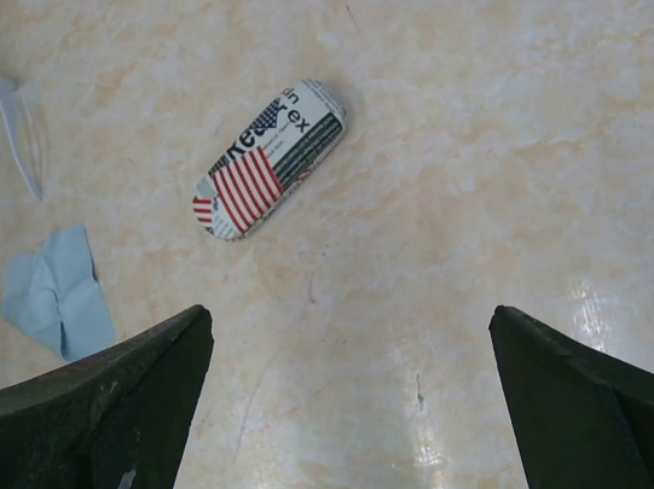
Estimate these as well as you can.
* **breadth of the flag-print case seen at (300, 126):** 6.3 centimeters
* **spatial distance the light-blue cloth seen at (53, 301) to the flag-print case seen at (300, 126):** 31.6 centimeters
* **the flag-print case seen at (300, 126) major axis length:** 15.6 centimeters
